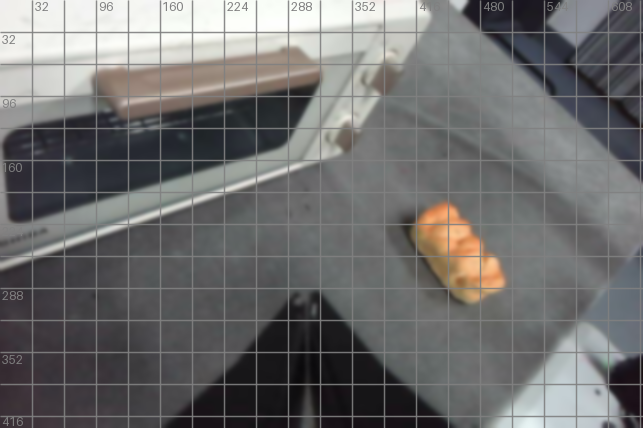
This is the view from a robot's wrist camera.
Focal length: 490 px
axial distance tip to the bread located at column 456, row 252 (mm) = 330
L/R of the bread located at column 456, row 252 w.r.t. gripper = right
